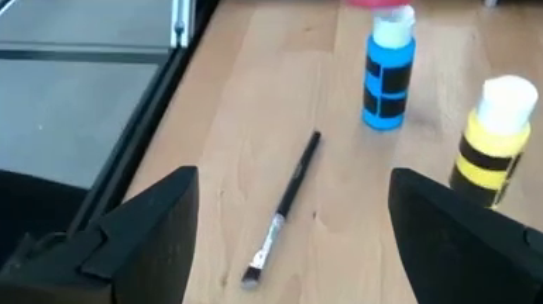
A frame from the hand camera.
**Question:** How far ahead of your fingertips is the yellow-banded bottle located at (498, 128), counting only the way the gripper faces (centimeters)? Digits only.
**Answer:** 13.3

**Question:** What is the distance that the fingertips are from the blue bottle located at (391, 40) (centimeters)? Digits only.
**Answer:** 23.0

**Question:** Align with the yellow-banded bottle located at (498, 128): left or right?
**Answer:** right

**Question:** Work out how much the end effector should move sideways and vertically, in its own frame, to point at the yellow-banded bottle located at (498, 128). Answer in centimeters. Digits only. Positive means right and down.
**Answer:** (12.1, 4.2)

